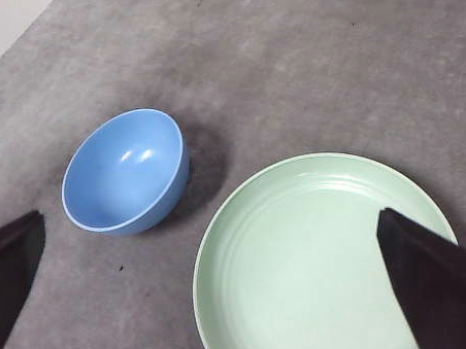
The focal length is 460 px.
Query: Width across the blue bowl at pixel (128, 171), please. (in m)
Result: 0.131
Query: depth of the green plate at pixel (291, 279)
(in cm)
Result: 36.9
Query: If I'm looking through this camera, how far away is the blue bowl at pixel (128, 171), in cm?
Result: 51.0
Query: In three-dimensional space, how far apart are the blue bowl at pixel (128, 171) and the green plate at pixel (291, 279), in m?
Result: 0.219
